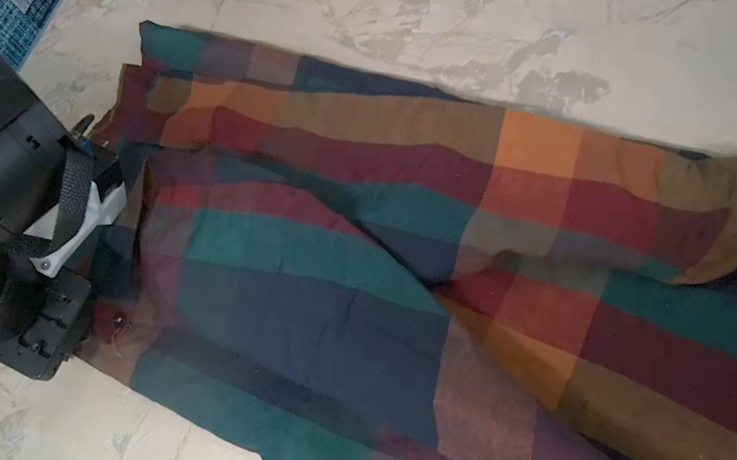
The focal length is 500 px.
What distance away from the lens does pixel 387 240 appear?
0.332 m

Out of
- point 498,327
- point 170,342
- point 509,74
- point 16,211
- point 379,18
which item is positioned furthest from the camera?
point 379,18

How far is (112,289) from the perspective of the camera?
14.40 inches

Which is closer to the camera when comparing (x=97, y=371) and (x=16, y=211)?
(x=16, y=211)

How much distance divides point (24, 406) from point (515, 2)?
1.674 ft

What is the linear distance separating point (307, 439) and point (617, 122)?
287 mm

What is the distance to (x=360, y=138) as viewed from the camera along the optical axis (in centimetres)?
39.4

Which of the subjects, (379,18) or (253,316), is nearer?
(253,316)

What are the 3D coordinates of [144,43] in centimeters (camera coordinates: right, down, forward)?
(-21.8, -16.7, 48.9)

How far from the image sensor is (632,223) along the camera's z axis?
0.308 m

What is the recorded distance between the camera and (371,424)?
0.297 m

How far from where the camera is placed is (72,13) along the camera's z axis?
61.6 cm

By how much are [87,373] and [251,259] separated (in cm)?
18.7

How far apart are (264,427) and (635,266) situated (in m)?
0.241

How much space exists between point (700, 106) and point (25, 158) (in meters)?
0.397

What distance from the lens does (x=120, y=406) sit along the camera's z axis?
0.367 metres

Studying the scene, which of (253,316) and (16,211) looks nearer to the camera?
(16,211)

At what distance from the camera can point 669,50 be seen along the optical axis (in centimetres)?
37.6

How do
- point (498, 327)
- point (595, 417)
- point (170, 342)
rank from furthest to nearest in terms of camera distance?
point (170, 342)
point (498, 327)
point (595, 417)

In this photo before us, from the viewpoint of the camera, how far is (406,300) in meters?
0.299

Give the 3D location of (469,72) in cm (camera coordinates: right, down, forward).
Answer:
(7.7, -11.4, 41.3)

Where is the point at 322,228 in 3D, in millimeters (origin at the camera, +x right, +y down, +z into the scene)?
(-31, 0, 324)

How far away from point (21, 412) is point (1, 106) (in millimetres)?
291
